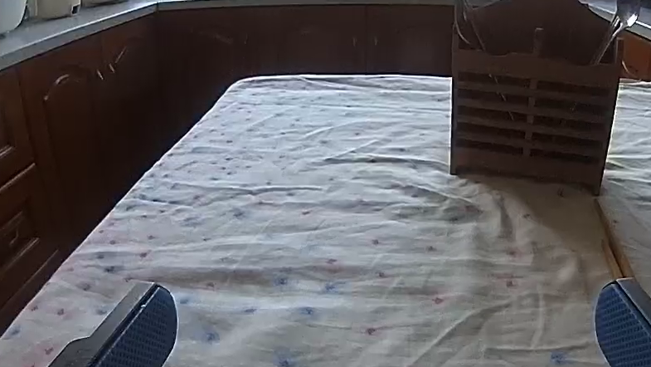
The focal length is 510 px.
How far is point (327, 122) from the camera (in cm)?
59.6
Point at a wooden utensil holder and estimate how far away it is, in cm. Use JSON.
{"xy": [531, 118], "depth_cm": 43.0}
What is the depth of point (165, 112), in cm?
170.3
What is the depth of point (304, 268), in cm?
32.8
